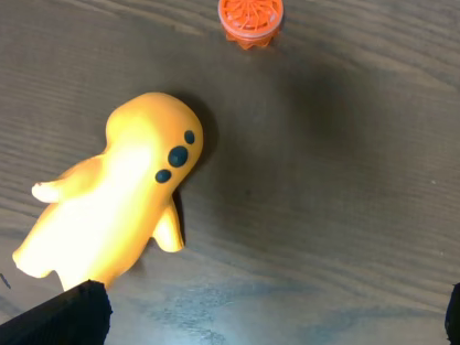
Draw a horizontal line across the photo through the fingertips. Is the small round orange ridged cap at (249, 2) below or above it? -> above
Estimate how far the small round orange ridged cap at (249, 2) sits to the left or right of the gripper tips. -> left 0.7 in
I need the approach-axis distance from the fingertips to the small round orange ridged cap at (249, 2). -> around 9.6 in
